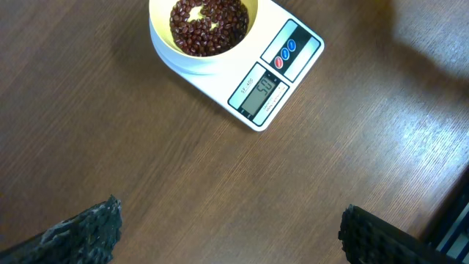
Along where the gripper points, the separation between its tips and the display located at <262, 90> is 23 centimetres.
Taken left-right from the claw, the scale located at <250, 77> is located 2 centimetres to the right.
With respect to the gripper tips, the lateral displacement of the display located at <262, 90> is 4 centimetres to the right.
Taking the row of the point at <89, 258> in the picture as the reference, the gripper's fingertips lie above it.
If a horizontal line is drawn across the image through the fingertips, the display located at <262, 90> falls above it.
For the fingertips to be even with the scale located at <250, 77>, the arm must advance 24 centimetres.
